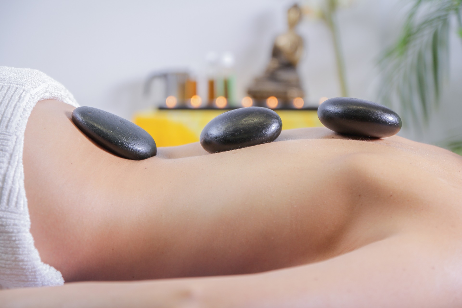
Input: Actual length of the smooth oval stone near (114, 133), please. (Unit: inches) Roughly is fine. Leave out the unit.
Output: 3
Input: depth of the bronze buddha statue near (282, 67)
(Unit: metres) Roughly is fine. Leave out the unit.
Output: 1.11
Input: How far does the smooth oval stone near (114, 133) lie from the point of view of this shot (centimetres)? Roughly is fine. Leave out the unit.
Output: 42
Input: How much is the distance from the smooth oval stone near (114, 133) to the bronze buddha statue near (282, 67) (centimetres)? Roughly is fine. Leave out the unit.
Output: 75
